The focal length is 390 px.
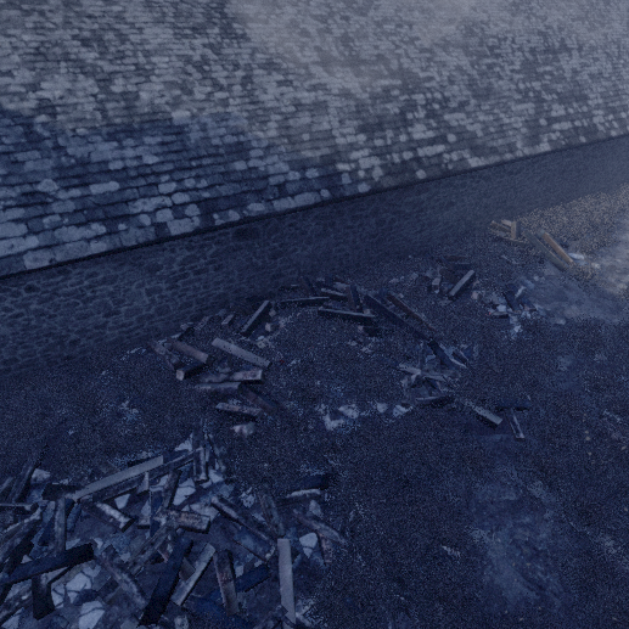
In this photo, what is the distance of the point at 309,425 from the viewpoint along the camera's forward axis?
798cm

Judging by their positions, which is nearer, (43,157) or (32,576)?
(32,576)

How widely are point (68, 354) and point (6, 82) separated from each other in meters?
5.68

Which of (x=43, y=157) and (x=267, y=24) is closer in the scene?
(x=43, y=157)

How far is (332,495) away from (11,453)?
5951mm

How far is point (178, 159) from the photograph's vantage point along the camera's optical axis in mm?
8989

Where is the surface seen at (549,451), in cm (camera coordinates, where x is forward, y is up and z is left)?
(689, -252, -432)

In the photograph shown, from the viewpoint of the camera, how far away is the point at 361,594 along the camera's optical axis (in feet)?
17.8

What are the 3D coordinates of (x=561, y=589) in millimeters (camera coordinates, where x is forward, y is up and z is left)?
(5566, -4089, -3684)

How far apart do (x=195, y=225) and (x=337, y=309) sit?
4.11m

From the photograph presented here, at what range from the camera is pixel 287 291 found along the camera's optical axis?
11275 mm

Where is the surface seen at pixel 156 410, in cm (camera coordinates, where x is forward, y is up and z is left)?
(813, -196, 320)

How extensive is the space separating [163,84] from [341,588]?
10.7 meters

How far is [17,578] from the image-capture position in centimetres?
591

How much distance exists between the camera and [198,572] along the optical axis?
5.88m

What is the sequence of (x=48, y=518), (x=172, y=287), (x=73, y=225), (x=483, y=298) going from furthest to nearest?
(x=483, y=298)
(x=172, y=287)
(x=73, y=225)
(x=48, y=518)

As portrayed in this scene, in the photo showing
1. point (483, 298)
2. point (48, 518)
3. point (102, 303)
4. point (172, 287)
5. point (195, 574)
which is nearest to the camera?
point (195, 574)

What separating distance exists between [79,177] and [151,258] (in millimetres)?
2057

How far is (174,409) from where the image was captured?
819 centimetres

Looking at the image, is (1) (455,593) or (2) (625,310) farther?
(2) (625,310)

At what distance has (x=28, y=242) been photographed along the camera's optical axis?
7.74m

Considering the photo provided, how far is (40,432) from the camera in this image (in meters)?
7.91

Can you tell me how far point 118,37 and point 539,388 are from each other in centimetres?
1232
